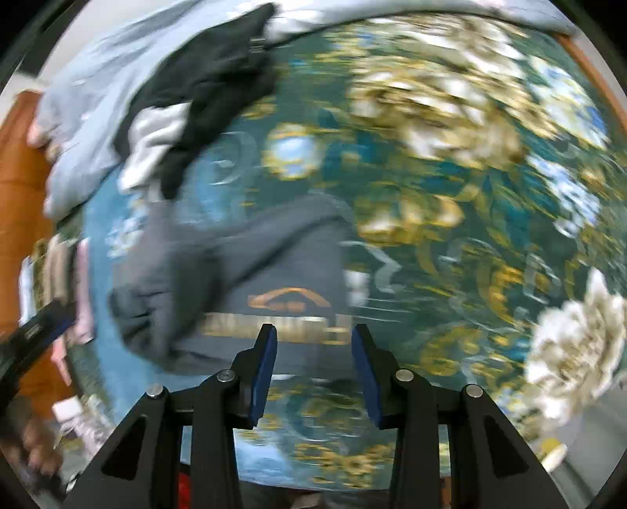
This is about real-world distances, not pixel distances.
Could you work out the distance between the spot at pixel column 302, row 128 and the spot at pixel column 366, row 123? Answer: 7.8 cm
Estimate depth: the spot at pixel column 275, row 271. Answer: 22.1 cm
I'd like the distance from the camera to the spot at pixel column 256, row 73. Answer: 25.3 cm
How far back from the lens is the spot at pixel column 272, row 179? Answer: 27.2 cm
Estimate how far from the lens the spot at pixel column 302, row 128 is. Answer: 26.2 cm
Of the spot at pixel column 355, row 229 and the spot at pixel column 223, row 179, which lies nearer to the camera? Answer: the spot at pixel column 355, row 229
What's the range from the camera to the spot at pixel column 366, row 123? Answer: 23.8 cm
